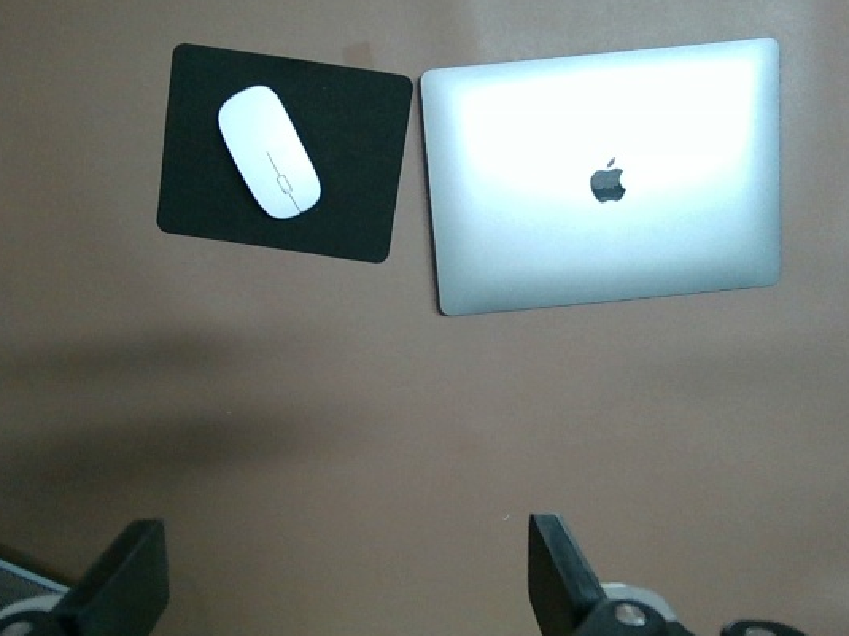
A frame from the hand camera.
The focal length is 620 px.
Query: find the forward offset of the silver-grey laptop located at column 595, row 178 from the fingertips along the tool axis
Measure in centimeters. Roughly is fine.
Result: Roughly 38 centimeters.
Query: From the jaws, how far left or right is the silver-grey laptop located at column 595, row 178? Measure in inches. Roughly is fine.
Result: It's 7 inches right.
